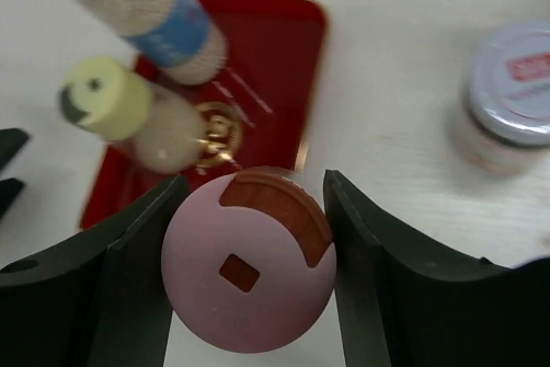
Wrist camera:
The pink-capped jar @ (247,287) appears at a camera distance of 103 millimeters.
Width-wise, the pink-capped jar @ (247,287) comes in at 44 millimeters.
